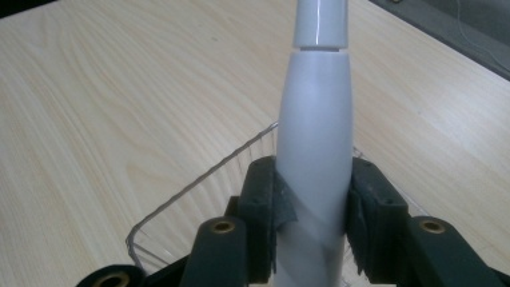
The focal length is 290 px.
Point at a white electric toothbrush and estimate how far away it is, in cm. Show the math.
Pixel: (313, 162)
Edge pixels: (276, 159), (351, 161)
Size in pixels = √((351 - 276)² + (161 - 159)²) = 75 px
Real size ≈ 2.3 cm
Depth = focal length × real size / size in pixels = 290 × 2.3 / 75 = 8.9 cm
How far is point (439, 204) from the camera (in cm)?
23.0
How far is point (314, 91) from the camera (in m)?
0.082
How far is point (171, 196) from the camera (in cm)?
22.9
